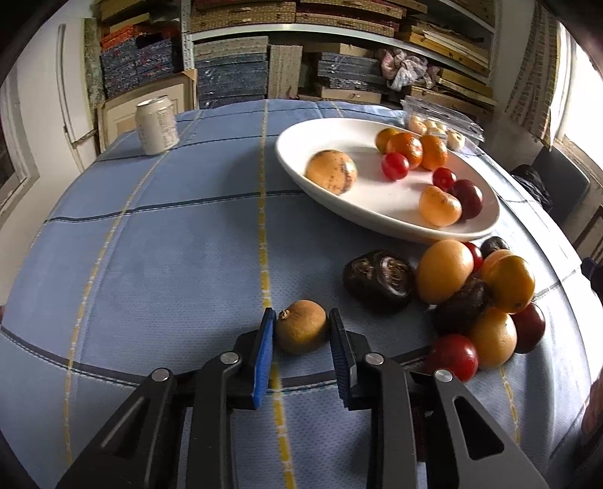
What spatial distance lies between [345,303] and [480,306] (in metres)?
0.09

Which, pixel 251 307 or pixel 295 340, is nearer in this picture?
pixel 295 340

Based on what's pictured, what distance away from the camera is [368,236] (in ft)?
0.60

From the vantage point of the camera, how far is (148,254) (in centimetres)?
16.0

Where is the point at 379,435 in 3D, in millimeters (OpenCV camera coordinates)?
(21, 51, 44)

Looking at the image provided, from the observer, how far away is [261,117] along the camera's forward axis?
399 millimetres

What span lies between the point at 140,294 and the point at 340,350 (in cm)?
14.2

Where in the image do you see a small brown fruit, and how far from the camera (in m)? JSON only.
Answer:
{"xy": [300, 326], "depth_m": 0.107}

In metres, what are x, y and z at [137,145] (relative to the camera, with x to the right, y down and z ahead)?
(-0.302, -0.187, 0.323)

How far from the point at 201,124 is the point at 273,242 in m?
0.37

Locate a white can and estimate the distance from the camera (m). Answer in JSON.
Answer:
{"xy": [156, 126], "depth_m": 0.261}

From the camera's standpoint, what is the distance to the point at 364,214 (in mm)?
146

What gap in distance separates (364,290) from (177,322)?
0.383 ft

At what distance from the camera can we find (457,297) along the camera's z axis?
10.9cm

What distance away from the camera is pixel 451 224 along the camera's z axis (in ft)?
0.56

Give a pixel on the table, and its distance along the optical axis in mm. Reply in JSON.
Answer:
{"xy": [151, 245], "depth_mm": 168}

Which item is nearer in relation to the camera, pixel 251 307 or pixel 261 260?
pixel 251 307

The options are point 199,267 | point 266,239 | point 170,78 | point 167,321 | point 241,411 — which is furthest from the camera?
point 170,78

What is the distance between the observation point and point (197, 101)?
1.01 meters

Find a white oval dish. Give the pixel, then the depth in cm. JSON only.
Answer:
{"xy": [294, 150], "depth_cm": 23.2}

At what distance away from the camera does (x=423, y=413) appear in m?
0.06
